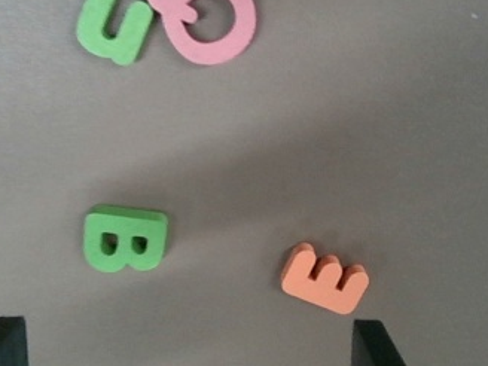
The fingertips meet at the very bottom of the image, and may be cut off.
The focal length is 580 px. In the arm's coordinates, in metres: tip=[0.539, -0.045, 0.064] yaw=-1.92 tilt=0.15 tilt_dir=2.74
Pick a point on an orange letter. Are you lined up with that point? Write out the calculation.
Orange letter: pixel (325, 277)
Where the gripper would land: (200, 248)
Error right in the image ≈ 0.049 m
Error up in the image ≈ -0.010 m
Image right, in the arm's axes = (cos(yaw), sin(yaw)) = (cos(-1.92), sin(-1.92)) = (-0.342, -0.940)
Image up, in the arm's axes = (-sin(yaw), cos(yaw)) = (0.940, -0.342)
Move = error right * image right + error up * image up = 0.049 * (-0.342, -0.940) + (-0.010) * (0.940, -0.342) = (-0.026, -0.043) m
Goal = tip + move = (0.539, -0.045) + (-0.026, -0.043) = (0.513, -0.088) m
Distance to move = sqrt((-0.026)^2 + (-0.043)^2) = 0.050 m
Lined up (within 0.02 m)? 0.050 >= 0.02, so no
